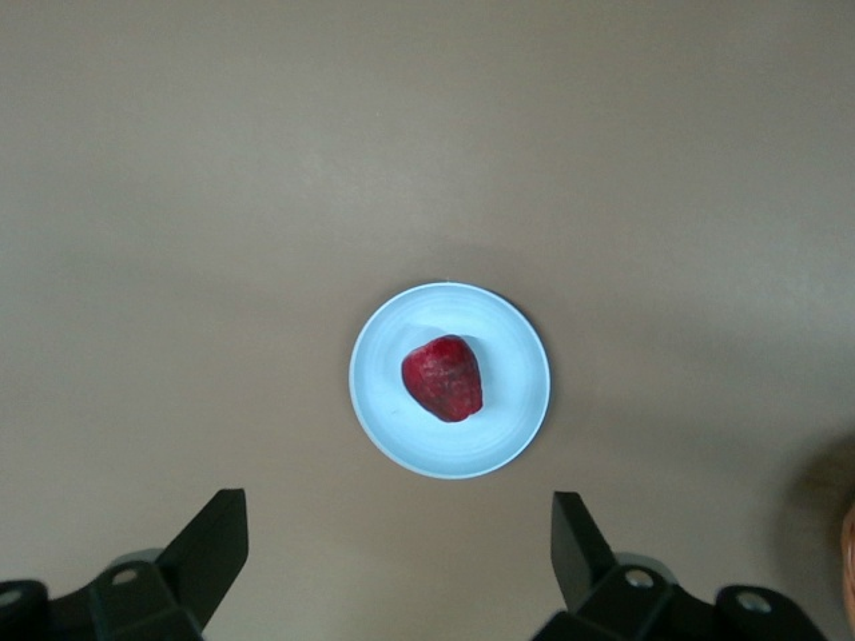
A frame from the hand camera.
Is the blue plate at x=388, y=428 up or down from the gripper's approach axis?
down
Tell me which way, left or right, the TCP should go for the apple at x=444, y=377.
right
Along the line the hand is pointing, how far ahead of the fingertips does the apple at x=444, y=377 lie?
30.1 centimeters
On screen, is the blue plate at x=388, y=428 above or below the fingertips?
above
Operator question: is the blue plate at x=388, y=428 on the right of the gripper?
no
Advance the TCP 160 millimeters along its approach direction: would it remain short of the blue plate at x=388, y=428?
yes
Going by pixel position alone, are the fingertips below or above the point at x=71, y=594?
above
